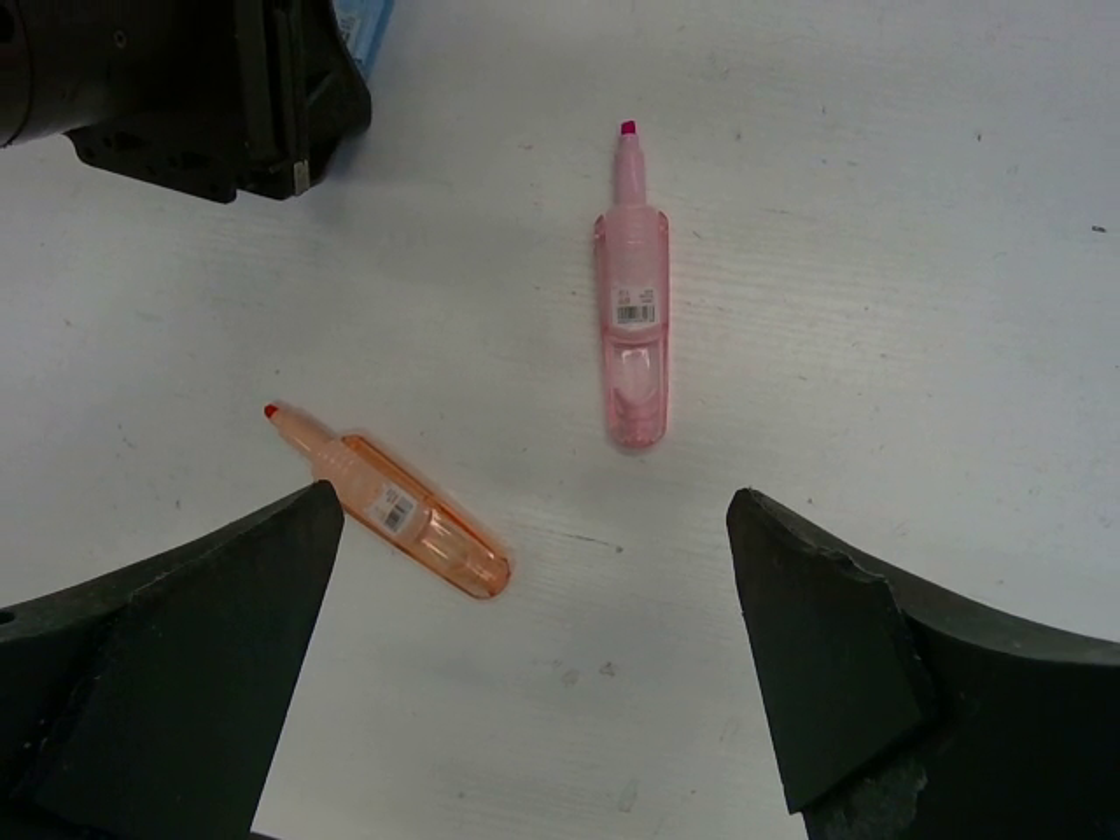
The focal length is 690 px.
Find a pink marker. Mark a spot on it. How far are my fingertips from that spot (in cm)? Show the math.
Where the fingertips would meet: pixel (531, 506), depth ≈ 14.9 cm
Pink marker: pixel (632, 235), depth ≈ 24.2 cm
Ahead = object depth - fingertip depth = 24.2 - 14.9 = 9.3 cm
Right of the fingertips ≈ 3.2 cm
Down from the fingertips ≈ -8.5 cm
Total distance = sqrt(ahead^2 + right^2 + down^2) = sqrt(9.3^2 + 3.2^2 + (-8.5)^2) = 13.0 cm
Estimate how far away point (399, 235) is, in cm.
26.5
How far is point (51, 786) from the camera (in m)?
0.069
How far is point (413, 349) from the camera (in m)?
0.268
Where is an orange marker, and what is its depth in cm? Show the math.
Location: (394, 503)
Edge pixels: (266, 409), (505, 583)
Apparent size = sqrt((505 - 266)^2 + (583 - 409)^2) = 296 px
Real size ≈ 11.6 cm
Depth = focal length * real size / apparent size = 690 * 11.6 / 296 = 27.0 cm
